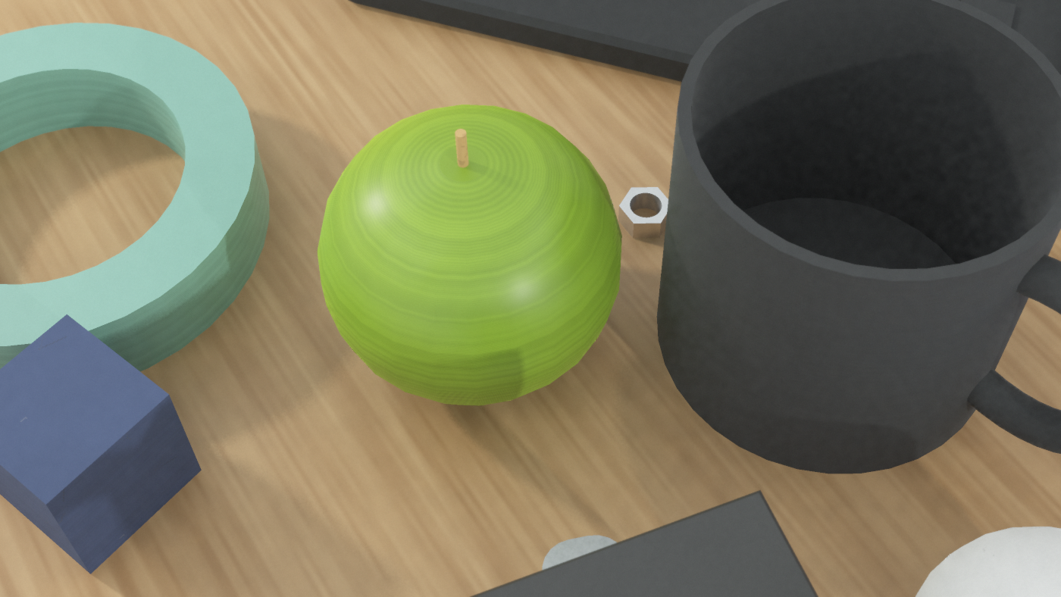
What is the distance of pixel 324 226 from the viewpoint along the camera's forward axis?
33.4 cm

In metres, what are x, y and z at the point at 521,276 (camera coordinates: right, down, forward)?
(-0.002, -0.005, 0.314)

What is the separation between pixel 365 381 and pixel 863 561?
132mm

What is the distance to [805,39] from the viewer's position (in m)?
0.34

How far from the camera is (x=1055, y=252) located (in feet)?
1.27

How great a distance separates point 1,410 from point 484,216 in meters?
0.12

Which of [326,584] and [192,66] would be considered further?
[192,66]

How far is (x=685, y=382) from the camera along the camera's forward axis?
35.7cm

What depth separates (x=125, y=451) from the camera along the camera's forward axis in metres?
0.32

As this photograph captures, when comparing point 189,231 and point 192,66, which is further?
point 192,66

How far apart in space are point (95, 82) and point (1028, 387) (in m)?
0.27

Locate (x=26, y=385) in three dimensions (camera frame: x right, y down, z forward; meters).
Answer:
(-0.116, 0.020, 0.326)

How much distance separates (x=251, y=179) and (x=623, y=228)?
10.3 cm

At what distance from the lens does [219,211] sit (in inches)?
14.57

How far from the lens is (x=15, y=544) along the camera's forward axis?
34.2 centimetres

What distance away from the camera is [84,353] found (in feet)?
1.08

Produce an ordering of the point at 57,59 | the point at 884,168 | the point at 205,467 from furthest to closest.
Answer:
the point at 57,59, the point at 884,168, the point at 205,467
